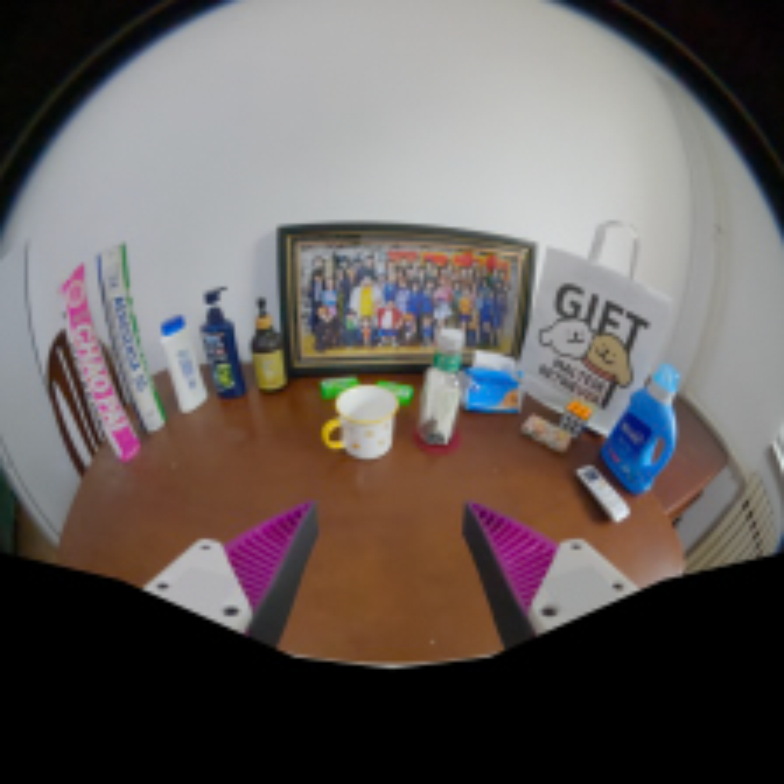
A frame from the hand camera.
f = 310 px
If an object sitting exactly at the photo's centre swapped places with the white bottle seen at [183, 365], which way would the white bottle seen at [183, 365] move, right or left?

right

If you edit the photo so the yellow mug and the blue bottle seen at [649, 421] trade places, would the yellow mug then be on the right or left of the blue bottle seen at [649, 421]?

right

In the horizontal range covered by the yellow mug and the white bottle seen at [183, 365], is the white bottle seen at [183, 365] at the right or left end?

left

